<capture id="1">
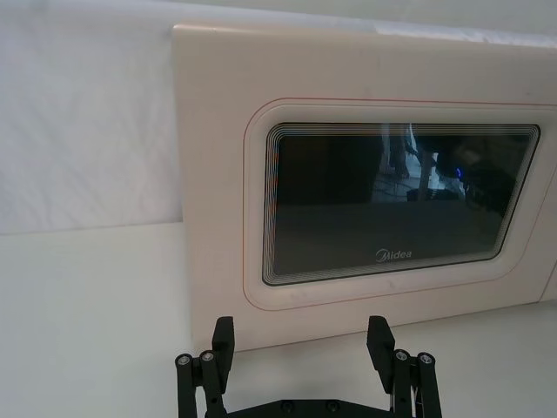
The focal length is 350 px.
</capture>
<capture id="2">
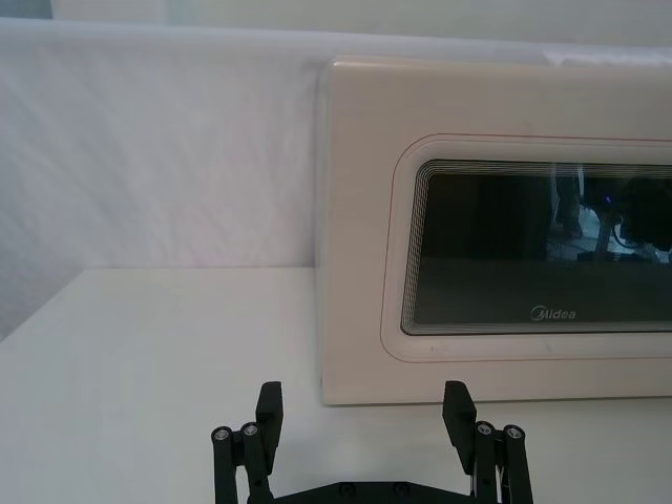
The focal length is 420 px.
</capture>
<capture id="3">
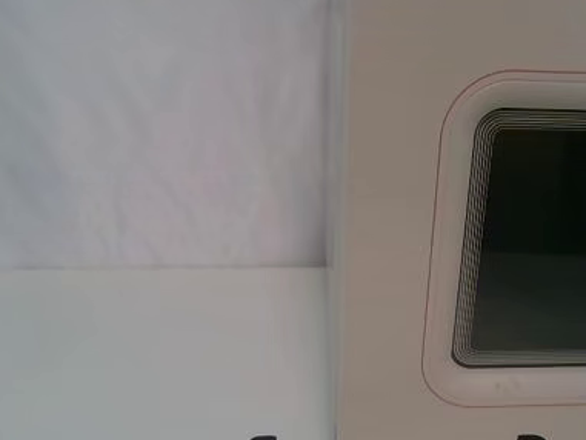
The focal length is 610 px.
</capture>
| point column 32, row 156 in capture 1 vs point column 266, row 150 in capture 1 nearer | point column 266, row 150 in capture 1 |
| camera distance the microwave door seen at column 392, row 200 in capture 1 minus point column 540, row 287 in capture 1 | -8.4 cm |
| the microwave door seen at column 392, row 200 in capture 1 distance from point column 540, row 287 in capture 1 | 21.7 cm |
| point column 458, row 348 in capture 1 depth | 30.8 cm |
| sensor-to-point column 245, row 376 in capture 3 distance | 42.5 cm |
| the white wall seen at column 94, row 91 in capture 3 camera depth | 52.7 cm |
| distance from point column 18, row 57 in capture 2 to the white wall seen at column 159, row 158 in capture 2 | 16.9 cm |
